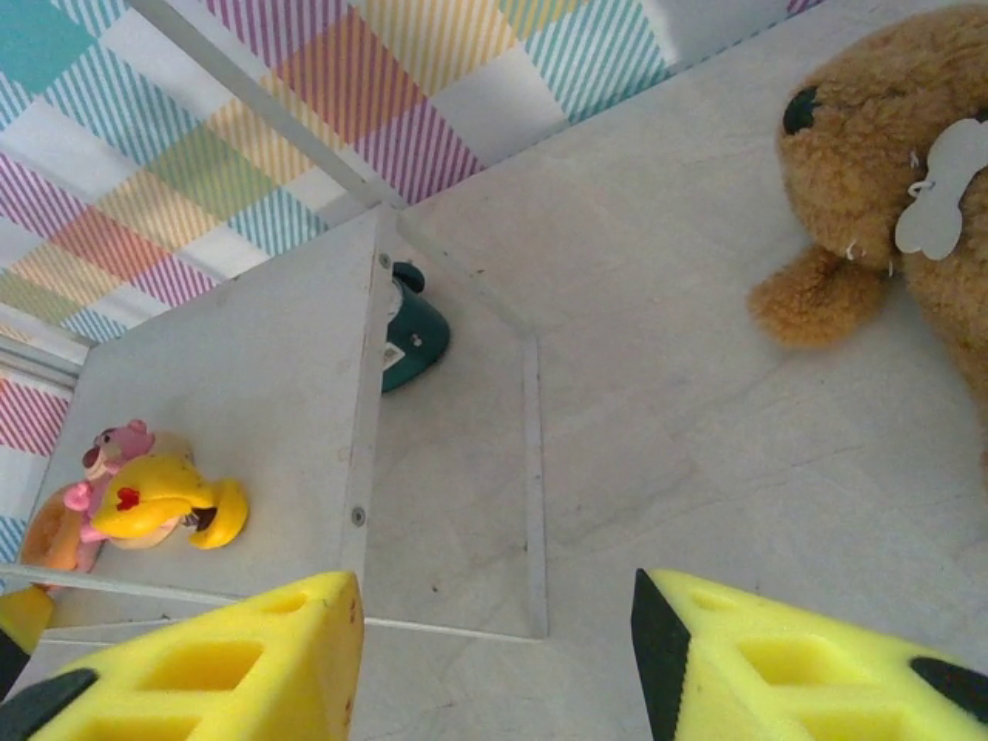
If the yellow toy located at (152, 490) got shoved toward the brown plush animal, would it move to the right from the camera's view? yes
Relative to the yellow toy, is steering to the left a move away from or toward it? toward
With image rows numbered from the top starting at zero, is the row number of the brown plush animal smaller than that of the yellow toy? yes
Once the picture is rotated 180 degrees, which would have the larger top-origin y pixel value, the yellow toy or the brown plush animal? the brown plush animal
